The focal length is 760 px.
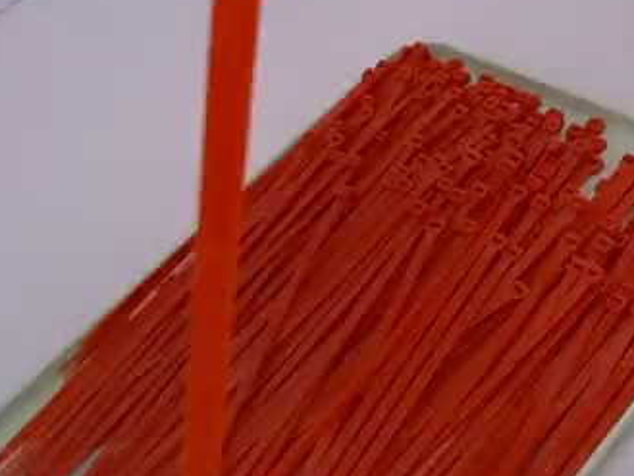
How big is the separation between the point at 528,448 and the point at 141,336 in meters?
0.216

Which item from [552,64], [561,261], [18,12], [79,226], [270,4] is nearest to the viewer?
[561,261]

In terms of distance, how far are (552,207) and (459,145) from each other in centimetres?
7.1

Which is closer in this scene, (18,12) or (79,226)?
(79,226)

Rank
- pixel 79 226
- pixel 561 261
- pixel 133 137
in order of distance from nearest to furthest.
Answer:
1. pixel 561 261
2. pixel 79 226
3. pixel 133 137

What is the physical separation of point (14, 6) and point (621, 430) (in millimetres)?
660

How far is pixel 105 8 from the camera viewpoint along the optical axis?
2.210 ft

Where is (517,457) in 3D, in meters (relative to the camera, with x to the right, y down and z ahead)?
(0.083, 0.091, 0.302)

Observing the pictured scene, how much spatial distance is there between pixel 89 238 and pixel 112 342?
94mm

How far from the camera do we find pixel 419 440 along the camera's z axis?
1.059 ft

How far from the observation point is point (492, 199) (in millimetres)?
386

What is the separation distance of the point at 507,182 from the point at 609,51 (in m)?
0.124

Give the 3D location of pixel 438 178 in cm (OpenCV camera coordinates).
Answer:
(6.5, -3.2, 39.9)

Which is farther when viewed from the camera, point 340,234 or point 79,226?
point 79,226

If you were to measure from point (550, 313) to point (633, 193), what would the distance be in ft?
0.267

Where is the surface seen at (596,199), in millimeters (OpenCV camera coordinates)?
(141, -20, 367)

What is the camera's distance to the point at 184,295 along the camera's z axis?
0.426m

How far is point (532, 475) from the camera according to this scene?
297mm

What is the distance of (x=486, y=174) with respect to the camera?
1.309 feet

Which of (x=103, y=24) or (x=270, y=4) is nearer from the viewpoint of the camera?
(x=270, y=4)

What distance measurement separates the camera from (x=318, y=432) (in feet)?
1.127

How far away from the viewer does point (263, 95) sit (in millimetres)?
525

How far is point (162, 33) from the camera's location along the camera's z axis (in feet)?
2.025
